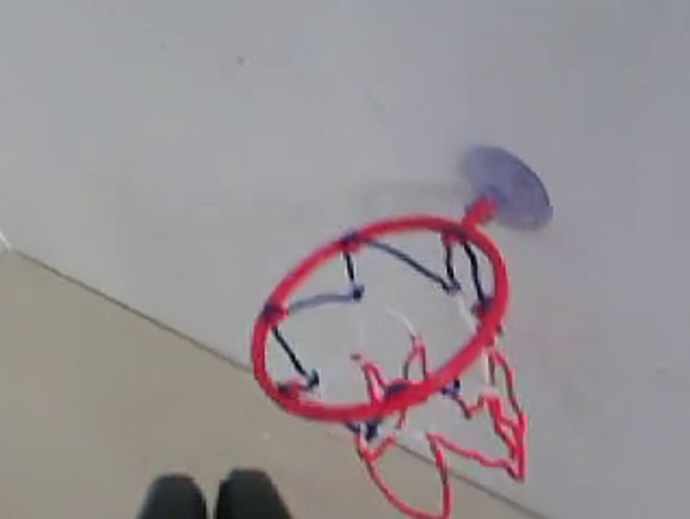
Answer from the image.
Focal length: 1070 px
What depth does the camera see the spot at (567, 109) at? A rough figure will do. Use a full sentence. In this image, the depth of the spot at (567, 109) is roughly 381mm.
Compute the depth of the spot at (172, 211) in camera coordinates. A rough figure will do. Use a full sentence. Looking through the camera, the spot at (172, 211) is about 699mm away.
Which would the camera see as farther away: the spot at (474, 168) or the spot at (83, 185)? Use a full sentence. Comparing the spot at (474, 168) with the spot at (83, 185), the object at greater depth is the spot at (83, 185).
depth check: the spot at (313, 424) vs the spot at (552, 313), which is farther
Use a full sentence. From the camera's viewpoint, the farther of the spot at (313, 424) and the spot at (552, 313) is the spot at (313, 424).
